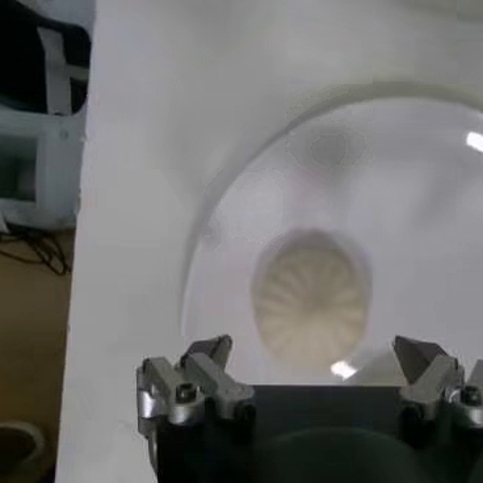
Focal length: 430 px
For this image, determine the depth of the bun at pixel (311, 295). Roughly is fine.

11in.

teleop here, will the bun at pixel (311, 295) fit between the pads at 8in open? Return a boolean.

True

